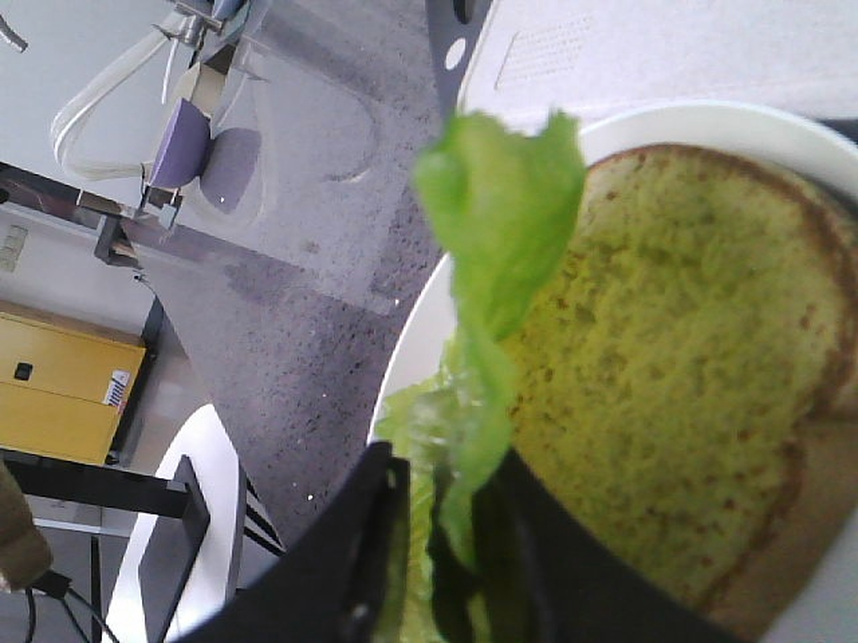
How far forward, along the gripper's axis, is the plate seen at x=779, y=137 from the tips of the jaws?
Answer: The plate seen at x=779, y=137: 41 mm.
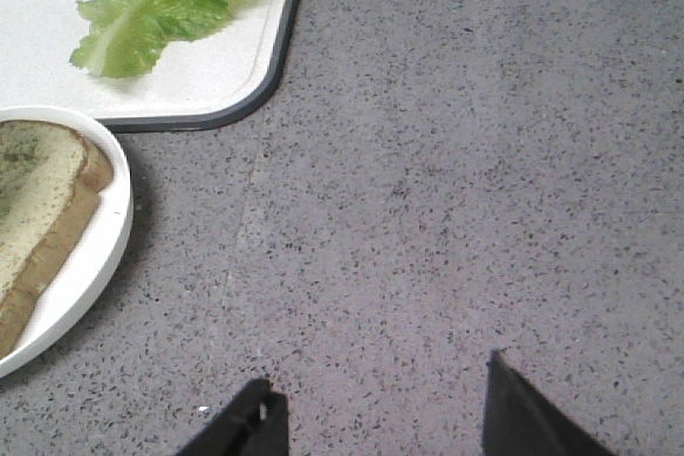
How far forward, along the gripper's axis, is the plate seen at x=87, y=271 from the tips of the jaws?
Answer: The plate seen at x=87, y=271: 174 mm.
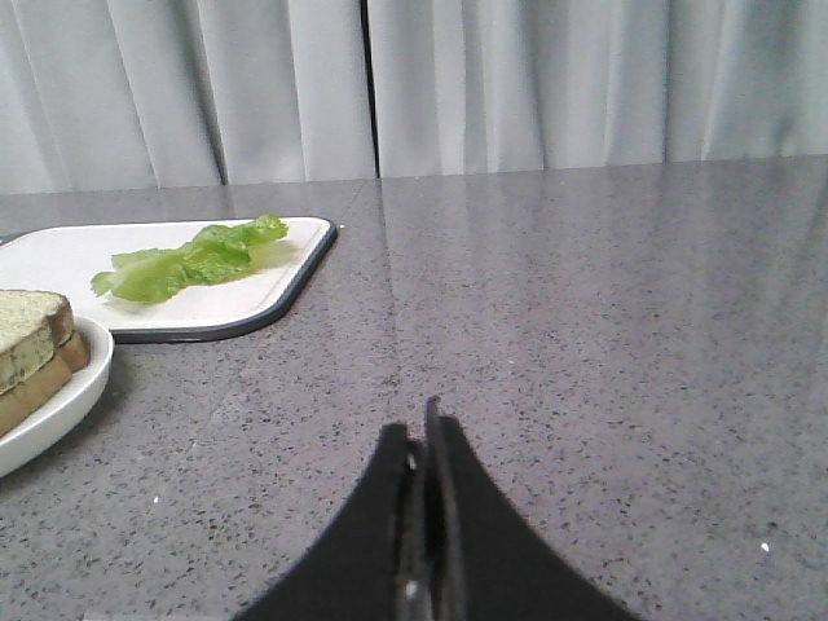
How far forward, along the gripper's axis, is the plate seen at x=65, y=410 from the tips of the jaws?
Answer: The plate seen at x=65, y=410: 155 mm.
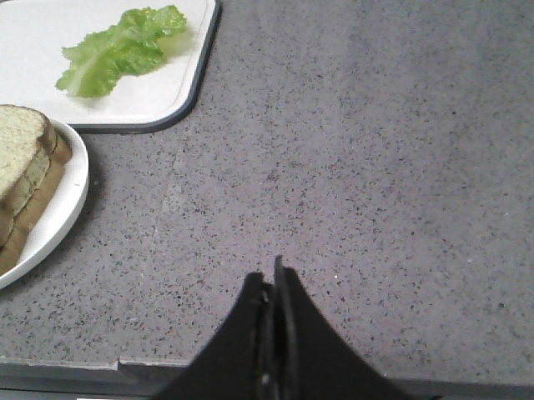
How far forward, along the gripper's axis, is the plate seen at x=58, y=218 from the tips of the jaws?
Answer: The plate seen at x=58, y=218: 188 mm.
